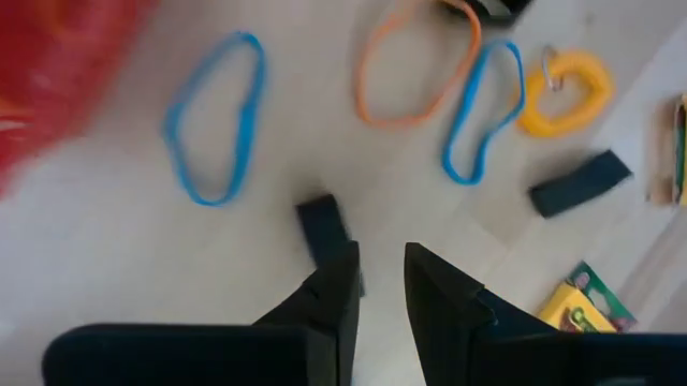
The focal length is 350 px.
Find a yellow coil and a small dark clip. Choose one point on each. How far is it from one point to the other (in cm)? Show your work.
Yellow coil: pixel (564, 90), depth ≈ 19.1 cm
Small dark clip: pixel (320, 224), depth ≈ 16.3 cm
Gap across the image ≈ 15.1 cm
Depth gap = 19.1 - 16.3 = 2.8 cm
Distance = √(gap across the image² + depth gap²) = √(15.1² + 2.8²) = 15.4 cm
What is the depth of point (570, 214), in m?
0.210
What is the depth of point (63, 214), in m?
0.145
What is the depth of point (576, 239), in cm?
21.5
